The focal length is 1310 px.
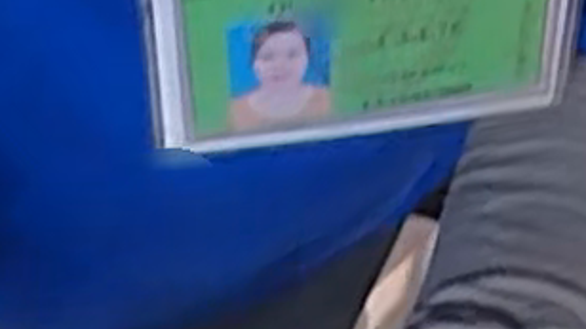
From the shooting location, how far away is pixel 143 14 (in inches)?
11.08

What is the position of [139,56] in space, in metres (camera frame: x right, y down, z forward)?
(-0.034, -0.024, 0.289)

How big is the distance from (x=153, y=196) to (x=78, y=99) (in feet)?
0.16

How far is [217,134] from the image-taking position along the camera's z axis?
30.5cm

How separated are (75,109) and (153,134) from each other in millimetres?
19

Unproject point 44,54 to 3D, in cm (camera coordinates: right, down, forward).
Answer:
(-5.4, -2.4, 28.7)

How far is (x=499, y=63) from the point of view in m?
0.31

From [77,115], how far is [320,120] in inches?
2.22

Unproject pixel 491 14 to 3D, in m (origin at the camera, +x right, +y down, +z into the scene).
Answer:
(0.045, -0.034, 0.298)

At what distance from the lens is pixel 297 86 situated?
0.987 feet

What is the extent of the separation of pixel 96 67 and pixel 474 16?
0.283 feet

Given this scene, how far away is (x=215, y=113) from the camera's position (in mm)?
302

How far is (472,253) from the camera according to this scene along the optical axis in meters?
0.36

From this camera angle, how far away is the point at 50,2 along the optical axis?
277 millimetres

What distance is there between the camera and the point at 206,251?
396 mm

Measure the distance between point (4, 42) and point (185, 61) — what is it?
39 mm

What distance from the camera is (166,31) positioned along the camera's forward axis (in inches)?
11.22
